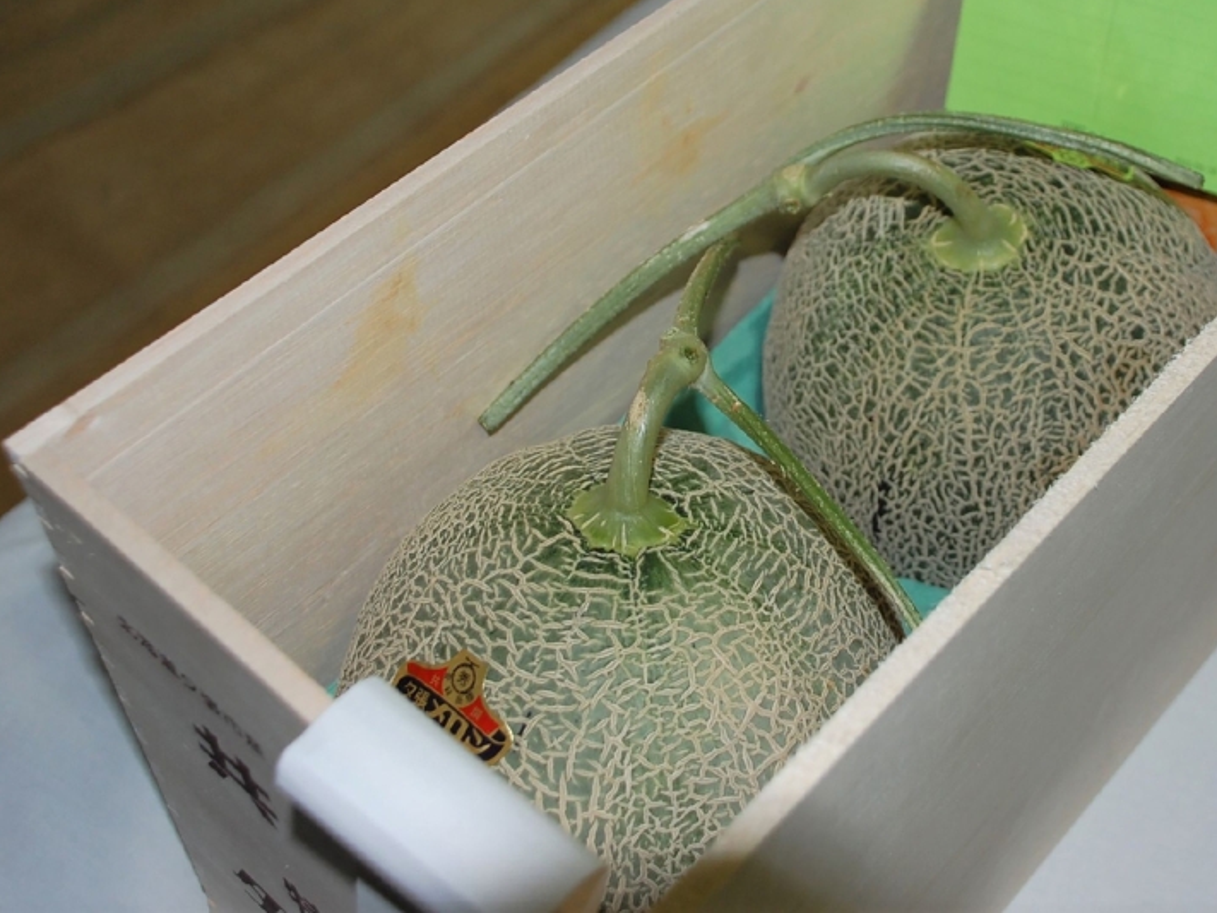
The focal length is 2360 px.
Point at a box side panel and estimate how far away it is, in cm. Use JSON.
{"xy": [512, 261], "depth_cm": 68.5}
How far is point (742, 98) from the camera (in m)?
0.74
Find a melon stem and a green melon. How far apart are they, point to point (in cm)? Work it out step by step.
Melon stem: pixel (793, 204), depth ≈ 67.6 cm
Green melon: pixel (973, 345), depth ≈ 67.8 cm
Gap across the image ≈ 6.5 cm
Depth gap = 67.8 − 67.6 = 0.2 cm
Total distance = √(gap across the image² + depth gap²) = √(6.5² + 0.2²) = 6.5 cm
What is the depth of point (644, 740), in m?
0.59
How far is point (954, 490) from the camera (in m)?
0.69
